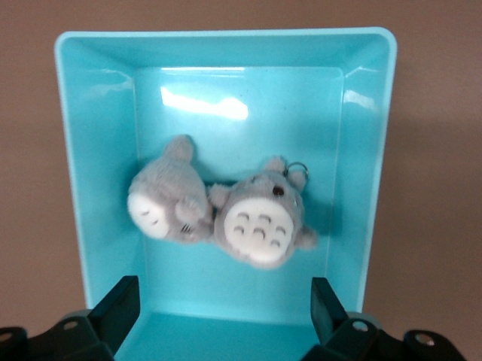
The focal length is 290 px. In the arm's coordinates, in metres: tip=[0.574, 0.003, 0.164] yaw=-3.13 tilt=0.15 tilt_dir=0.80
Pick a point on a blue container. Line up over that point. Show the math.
Blue container: at (373, 165)
Where the gripper would land: (243, 232)
Gap right in the image ≈ 0.102 m
Gap up in the image ≈ 0.062 m
Image right, in the arm's axes = (cos(yaw), sin(yaw)) = (cos(-3.13), sin(-3.13)) = (-1.000, -0.012)
Image up, in the arm's axes = (-sin(yaw), cos(yaw)) = (0.012, -1.000)
Move = gap right * image right + gap up * image up = 0.102 * (-1.000, -0.012) + 0.062 * (0.012, -1.000) = (-0.101, -0.063) m
New position = tip + move = (0.574, 0.003) + (-0.101, -0.063) = (0.473, -0.060) m
Distance to move = sqrt((-0.101)^2 + (-0.063)^2) = 0.119 m
Lined up already (within 0.02 m)? 0.119 >= 0.02, so no
